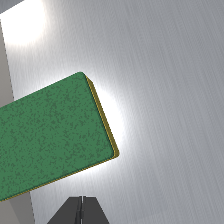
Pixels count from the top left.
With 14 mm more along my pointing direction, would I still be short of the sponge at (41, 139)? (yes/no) Yes
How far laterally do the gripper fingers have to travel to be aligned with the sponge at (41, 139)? 3.3 cm to the left
